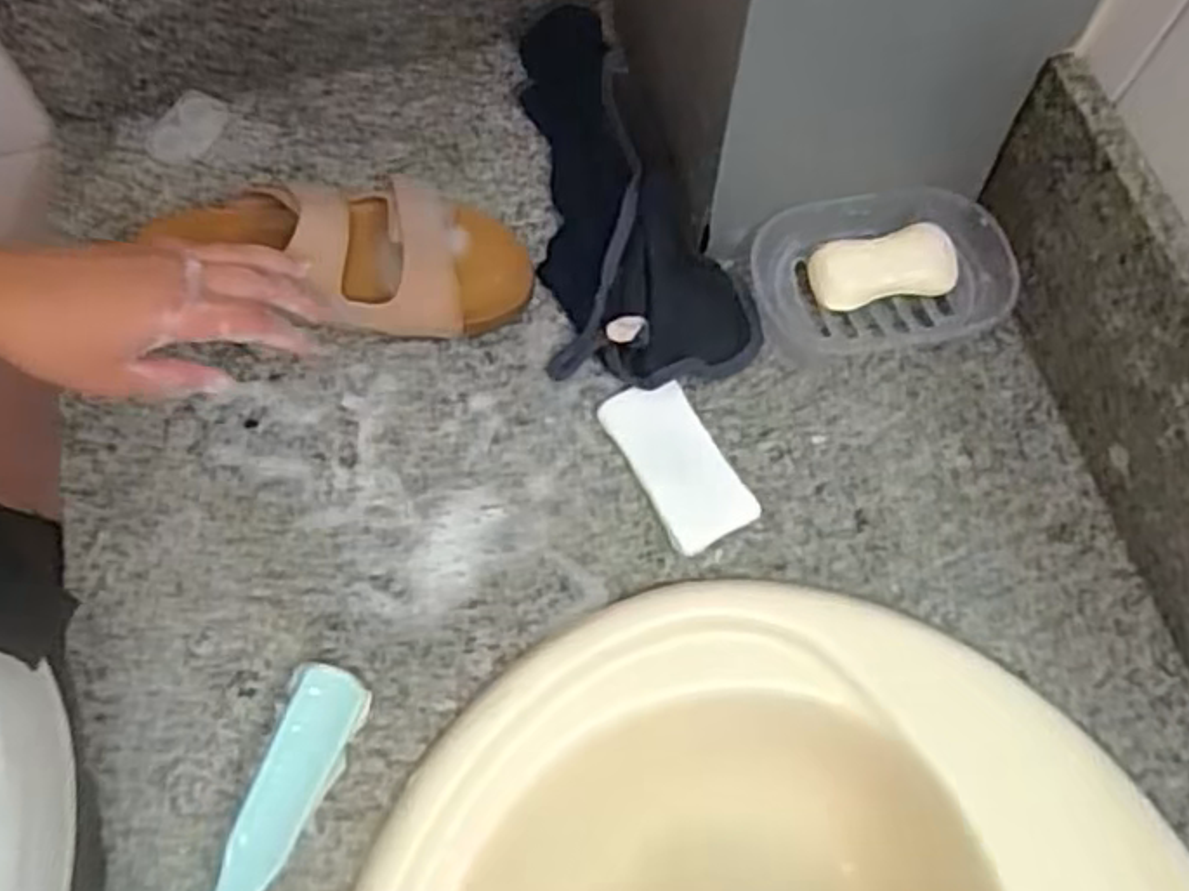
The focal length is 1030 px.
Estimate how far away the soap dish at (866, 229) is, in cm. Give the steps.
Endpoints: (749, 293), (1015, 254)
Real size ≈ 16.6 cm
Apparent size = sqrt((1015 - 749)^2 + (293 - 254)^2) = 269 px
Depth = focal length * real size / apparent size = 1030 * 16.6 / 269 = 63.6 cm
